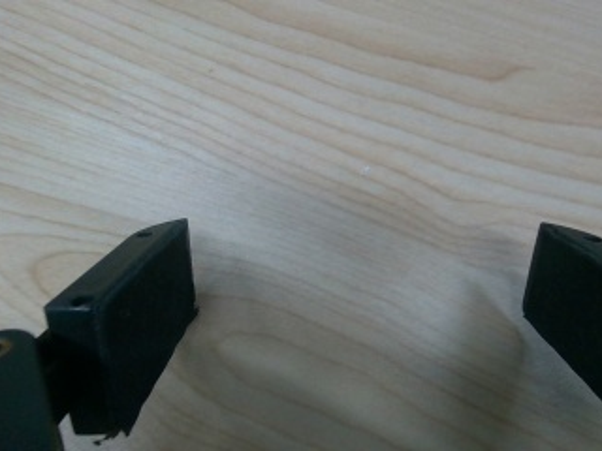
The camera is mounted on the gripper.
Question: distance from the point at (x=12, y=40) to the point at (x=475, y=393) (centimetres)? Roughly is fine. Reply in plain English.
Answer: Estimated: 18 centimeters.

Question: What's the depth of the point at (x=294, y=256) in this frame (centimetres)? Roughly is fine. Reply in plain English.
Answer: Somewhere near 11 centimeters.

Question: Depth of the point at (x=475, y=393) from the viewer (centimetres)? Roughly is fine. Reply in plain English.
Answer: It's roughly 9 centimeters from the lens.

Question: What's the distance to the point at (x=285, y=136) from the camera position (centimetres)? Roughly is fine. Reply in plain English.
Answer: 13 centimeters.

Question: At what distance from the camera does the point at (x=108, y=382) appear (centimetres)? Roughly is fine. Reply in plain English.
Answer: Its depth is about 6 centimeters.

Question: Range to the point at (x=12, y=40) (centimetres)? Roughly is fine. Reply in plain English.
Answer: I'd estimate 14 centimeters.

